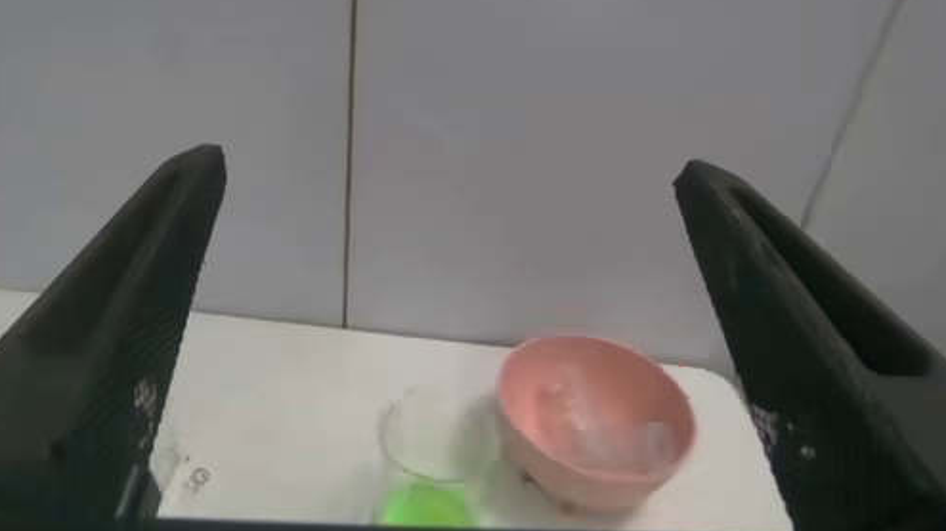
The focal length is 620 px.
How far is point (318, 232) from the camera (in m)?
0.589
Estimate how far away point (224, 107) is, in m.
0.539
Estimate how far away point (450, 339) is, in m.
0.633
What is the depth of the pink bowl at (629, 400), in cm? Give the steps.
True size ≈ 14.8 cm
Edges: (503, 423), (694, 423)
Size in pixels = 694 - 503 = 191 px
Depth = focal length · true size / size in pixels = 620 · 14.8 / 191 = 48.0 cm
